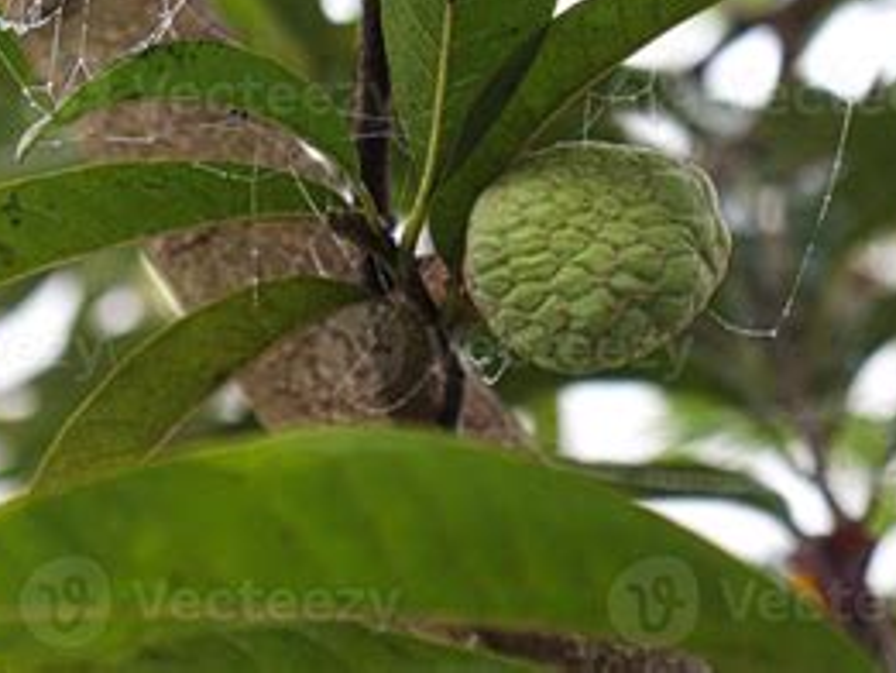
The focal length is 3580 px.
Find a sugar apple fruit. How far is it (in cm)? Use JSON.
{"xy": [595, 255], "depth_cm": 67.0}
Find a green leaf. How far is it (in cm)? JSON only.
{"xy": [15, 245], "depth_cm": 67.9}
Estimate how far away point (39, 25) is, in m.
0.791
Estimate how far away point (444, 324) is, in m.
0.700
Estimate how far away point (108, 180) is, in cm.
67.4
